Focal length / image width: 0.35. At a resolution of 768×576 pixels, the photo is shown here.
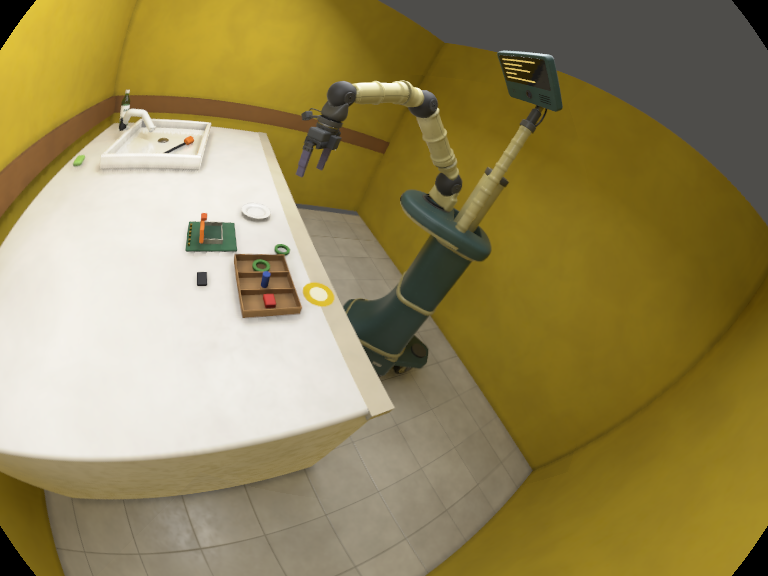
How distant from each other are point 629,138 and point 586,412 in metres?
1.73

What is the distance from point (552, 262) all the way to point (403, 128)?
203.4 centimetres

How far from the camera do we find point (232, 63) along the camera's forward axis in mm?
1407

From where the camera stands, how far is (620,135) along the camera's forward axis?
40.01 inches

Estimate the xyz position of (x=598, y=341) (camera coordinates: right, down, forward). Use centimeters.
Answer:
(128.8, 32.1, 125.8)

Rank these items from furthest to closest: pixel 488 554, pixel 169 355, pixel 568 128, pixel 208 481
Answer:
pixel 568 128
pixel 488 554
pixel 208 481
pixel 169 355

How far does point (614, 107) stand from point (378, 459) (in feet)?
8.29

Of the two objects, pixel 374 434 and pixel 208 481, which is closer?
pixel 208 481

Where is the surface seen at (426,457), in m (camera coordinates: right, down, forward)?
(0.246, 0.979, 1.350)

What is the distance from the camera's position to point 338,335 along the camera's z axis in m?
0.72

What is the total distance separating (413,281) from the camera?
122.1 cm

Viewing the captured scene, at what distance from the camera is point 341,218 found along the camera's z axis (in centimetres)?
296.2

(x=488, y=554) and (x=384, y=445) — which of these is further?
(x=384, y=445)

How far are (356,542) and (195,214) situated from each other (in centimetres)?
152.6

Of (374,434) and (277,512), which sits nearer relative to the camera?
(277,512)

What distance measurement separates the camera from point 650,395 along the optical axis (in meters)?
0.94

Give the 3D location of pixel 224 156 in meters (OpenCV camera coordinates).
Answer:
(-0.876, -0.723, 1.197)

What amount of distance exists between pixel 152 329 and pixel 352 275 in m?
1.87

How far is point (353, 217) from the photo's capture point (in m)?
3.11

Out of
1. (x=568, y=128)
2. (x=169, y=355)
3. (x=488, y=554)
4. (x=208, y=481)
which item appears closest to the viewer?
(x=169, y=355)

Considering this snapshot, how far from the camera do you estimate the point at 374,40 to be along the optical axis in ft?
5.74

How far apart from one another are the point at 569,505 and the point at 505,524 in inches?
15.91

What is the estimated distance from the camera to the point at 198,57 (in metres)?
1.21
